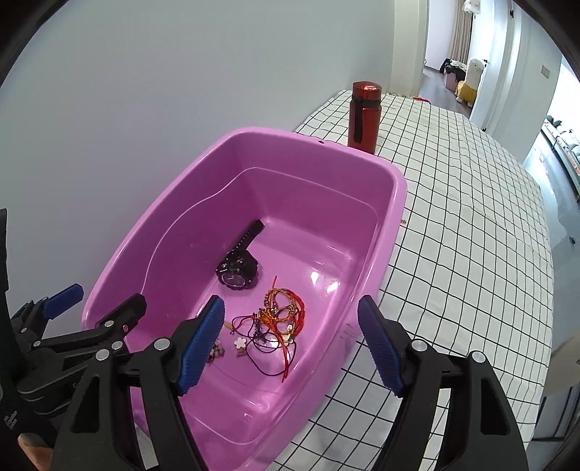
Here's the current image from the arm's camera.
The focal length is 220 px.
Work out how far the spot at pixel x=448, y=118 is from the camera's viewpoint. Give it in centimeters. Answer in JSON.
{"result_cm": 59.9}
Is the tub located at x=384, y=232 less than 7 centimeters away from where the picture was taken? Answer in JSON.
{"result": false}
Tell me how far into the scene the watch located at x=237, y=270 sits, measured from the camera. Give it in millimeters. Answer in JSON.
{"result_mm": 323}
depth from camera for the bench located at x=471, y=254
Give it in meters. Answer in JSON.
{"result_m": 0.343}
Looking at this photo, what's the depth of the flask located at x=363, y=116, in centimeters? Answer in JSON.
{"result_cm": 40.1}
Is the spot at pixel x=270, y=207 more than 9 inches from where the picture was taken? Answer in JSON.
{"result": true}
